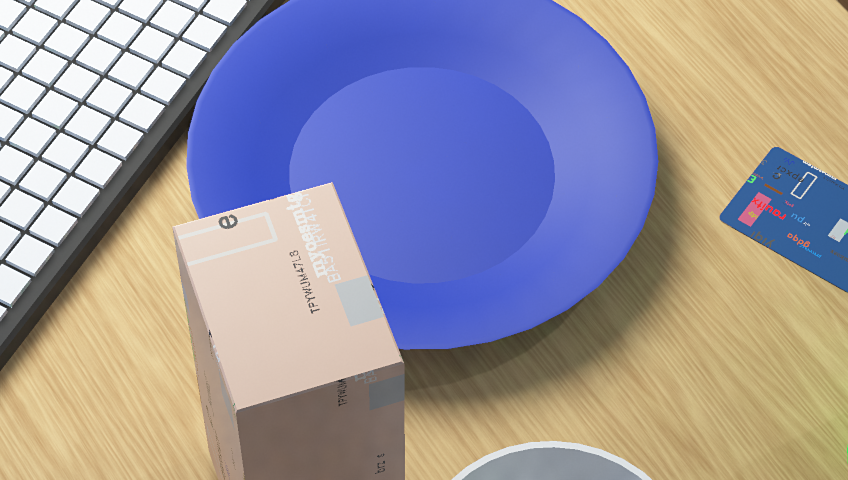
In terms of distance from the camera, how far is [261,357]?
796mm

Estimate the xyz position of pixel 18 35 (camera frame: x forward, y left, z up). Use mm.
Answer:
(1091, 202, 102)

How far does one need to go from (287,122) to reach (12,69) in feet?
0.456

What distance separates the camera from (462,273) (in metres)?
1.026

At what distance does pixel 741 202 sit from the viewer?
1.053 meters

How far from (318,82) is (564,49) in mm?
123

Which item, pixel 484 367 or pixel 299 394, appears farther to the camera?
pixel 484 367

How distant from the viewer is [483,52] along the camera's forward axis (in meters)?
1.094

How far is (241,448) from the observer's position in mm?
806

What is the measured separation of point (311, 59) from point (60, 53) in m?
0.124

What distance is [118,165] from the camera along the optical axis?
3.425 feet

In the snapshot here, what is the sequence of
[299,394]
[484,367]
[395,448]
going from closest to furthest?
1. [299,394]
2. [395,448]
3. [484,367]

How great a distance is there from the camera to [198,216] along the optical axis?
3.344 feet

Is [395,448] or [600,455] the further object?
[600,455]

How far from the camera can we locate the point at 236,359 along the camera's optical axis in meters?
0.795

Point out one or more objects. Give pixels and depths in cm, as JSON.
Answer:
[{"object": "plate", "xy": [439, 151], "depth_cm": 106.5}]

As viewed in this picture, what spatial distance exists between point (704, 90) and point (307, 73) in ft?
0.650

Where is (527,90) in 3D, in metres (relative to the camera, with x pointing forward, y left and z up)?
(1.083, -0.051, 0.074)
